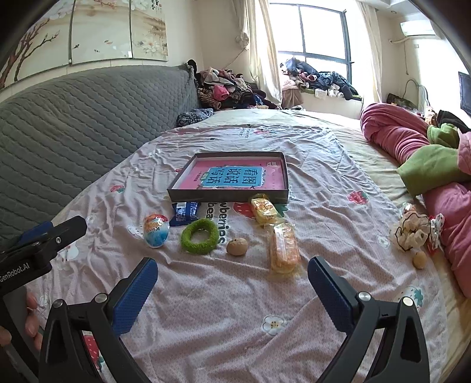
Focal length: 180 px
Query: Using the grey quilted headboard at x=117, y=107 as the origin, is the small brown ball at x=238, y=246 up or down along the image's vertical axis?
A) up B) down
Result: B
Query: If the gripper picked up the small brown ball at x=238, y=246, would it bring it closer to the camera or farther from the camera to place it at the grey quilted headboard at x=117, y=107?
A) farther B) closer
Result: A
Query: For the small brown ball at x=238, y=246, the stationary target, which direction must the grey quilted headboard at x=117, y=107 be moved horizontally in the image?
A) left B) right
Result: B
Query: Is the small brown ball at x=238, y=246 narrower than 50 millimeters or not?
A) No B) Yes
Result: B
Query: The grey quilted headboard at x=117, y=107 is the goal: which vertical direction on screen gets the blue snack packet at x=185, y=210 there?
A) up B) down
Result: A
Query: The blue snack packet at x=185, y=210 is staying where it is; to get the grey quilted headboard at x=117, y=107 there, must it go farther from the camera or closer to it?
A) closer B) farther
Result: A
